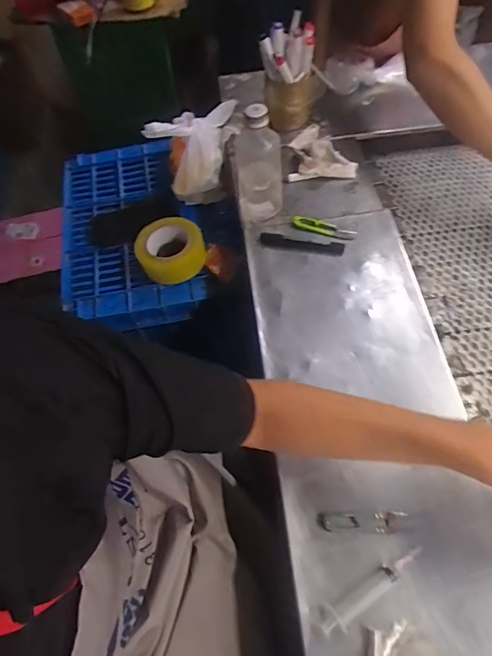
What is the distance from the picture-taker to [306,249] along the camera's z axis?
24.94 inches

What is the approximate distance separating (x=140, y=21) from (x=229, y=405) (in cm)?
126.3

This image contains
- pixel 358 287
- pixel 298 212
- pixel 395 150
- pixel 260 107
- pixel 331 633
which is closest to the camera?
pixel 331 633

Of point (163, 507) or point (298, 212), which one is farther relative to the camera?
point (298, 212)

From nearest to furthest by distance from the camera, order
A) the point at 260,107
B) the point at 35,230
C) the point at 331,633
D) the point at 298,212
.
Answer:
the point at 331,633 < the point at 260,107 < the point at 298,212 < the point at 35,230

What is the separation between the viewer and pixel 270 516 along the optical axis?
546mm

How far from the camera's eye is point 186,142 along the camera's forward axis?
74.2cm

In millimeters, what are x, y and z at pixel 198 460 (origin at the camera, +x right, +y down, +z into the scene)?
(-67, 186, 563)

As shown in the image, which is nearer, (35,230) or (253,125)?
(253,125)

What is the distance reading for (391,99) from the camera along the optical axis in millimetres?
826

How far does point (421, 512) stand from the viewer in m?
0.471

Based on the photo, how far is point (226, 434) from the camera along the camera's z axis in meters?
0.370

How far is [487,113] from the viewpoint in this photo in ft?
1.932

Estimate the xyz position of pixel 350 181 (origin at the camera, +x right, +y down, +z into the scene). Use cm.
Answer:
(18.1, -25.4, 69.3)

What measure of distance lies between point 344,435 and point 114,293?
52.5 cm

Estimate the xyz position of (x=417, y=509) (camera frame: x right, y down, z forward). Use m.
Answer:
(0.202, 0.214, 0.472)

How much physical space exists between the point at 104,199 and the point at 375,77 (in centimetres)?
61.0

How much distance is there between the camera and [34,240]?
1.570 m

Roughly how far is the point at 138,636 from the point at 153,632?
18mm

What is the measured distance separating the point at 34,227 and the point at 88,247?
38.06 inches

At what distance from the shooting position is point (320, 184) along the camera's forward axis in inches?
27.65

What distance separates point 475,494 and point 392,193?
1.683 feet
